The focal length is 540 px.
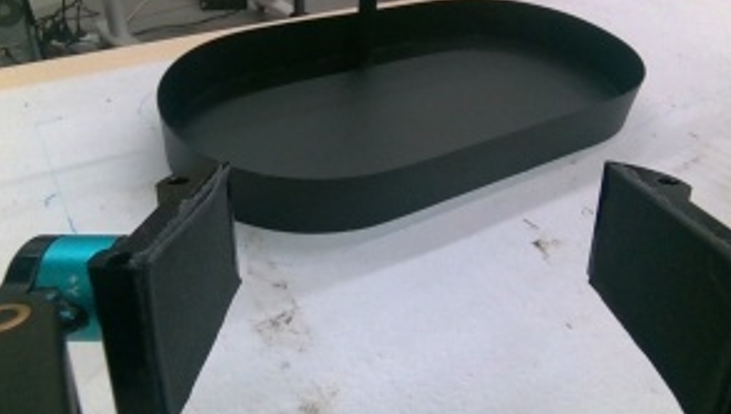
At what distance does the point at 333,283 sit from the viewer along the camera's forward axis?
217 millimetres

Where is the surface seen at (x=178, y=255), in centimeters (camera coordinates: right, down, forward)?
(-2.8, 0.7, 8.1)

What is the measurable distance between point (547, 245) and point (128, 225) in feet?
0.603

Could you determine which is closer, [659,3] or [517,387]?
[517,387]

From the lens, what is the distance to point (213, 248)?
0.311 ft

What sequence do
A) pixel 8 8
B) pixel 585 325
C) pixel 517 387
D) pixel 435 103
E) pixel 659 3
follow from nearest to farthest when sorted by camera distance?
pixel 517 387
pixel 585 325
pixel 435 103
pixel 659 3
pixel 8 8

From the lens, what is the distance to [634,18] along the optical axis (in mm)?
480

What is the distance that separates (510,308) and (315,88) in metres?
0.187

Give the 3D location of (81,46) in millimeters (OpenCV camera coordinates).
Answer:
(-877, -497, 1652)

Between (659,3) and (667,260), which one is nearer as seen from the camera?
(667,260)

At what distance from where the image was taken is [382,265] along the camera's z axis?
0.226 meters

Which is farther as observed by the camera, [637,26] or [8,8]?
[8,8]

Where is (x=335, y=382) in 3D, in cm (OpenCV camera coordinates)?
(-1.0, 5.9, 18.4)

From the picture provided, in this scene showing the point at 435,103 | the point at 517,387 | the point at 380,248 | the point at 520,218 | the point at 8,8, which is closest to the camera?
the point at 517,387

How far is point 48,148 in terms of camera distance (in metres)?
0.271

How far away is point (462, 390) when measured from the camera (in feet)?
0.607

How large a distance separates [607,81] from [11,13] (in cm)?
144.3

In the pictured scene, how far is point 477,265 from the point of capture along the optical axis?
0.755 ft

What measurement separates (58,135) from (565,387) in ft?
0.869

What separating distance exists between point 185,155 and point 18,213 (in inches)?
3.02

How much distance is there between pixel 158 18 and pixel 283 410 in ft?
6.680

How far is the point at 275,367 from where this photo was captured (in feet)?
0.611

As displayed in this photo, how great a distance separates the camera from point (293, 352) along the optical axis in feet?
0.628
